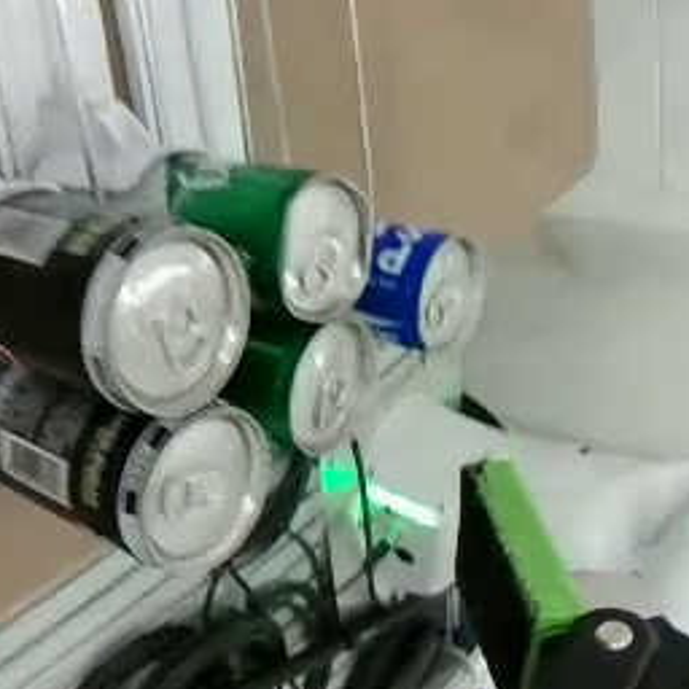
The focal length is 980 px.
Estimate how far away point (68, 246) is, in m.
0.27
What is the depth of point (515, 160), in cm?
73.2
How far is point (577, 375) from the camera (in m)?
2.08
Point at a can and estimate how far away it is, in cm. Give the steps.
Location: (423, 297)
Opposite edges: (410, 345), (438, 232)
Apparent size = √((438 − 410)² + (345 − 232)²) = 116 px
True size ≈ 4.6 cm
Depth = focal length × true size / apparent size = 980 × 4.6 / 116 = 38.9 cm
